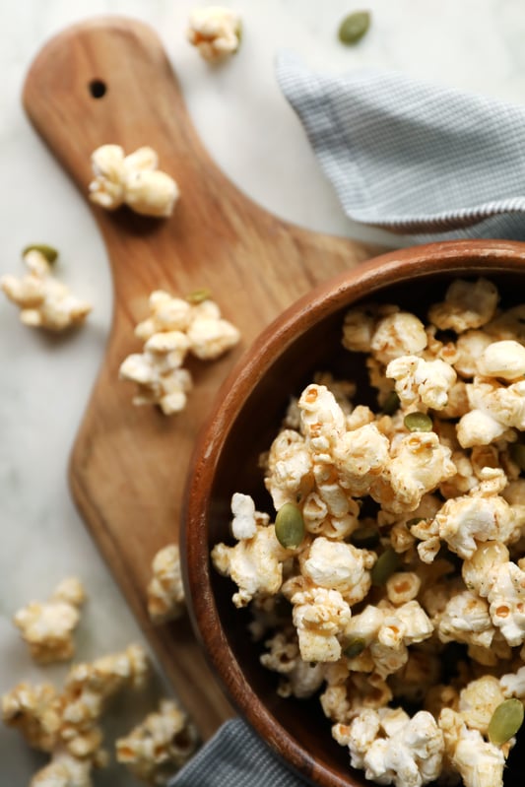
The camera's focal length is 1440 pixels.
- the wooden cutting board at pixel column 171, row 259 distance to camera: 18.0 inches
